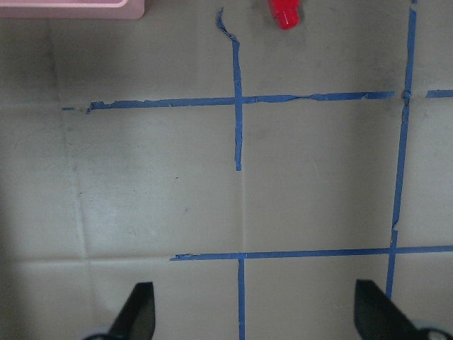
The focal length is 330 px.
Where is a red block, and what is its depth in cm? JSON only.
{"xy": [284, 12], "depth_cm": 41.1}
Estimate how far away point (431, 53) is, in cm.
45.0
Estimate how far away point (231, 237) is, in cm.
51.2
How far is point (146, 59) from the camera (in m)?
0.452
